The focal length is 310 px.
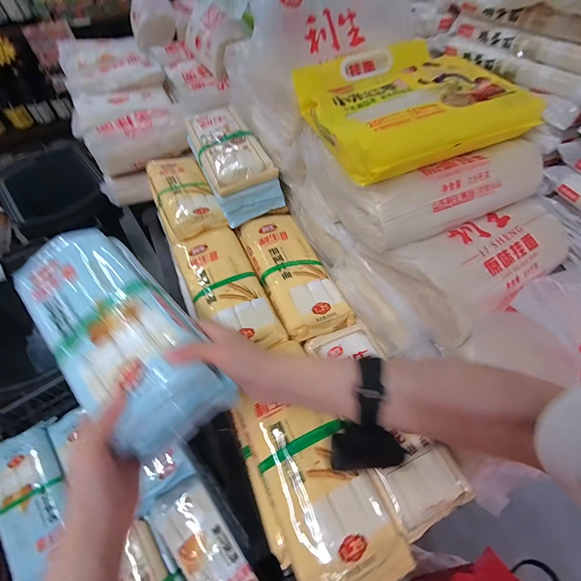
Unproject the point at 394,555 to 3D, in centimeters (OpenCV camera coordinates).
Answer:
(10.8, 27.6, 32.6)

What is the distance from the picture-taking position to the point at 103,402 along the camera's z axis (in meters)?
0.28

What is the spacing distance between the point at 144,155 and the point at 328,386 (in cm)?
74.0

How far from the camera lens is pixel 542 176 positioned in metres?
0.41

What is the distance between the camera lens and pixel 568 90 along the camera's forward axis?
39.5cm

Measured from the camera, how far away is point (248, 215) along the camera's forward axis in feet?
1.89

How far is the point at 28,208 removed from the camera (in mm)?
1535

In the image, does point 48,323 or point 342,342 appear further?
point 342,342

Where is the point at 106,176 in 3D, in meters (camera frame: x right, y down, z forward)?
(-0.452, -0.280, 0.768)

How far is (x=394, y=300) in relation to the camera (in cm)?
42.1

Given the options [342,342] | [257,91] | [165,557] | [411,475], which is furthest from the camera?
[165,557]

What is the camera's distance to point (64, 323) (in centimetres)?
32.6

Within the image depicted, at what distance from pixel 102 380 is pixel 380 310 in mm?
347

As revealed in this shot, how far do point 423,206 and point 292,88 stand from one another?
0.27 meters

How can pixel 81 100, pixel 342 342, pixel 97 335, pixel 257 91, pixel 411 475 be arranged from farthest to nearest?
pixel 81 100 > pixel 257 91 > pixel 342 342 > pixel 411 475 > pixel 97 335

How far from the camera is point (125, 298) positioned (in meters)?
0.33

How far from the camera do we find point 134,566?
0.61 m

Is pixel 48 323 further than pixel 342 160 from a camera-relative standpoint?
No

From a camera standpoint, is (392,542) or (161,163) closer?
(392,542)

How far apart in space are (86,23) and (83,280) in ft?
6.97

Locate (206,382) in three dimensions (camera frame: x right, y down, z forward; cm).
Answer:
(-7.9, 8.6, 29.2)

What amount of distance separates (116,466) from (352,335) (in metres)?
0.33

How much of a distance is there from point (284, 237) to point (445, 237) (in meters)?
0.27
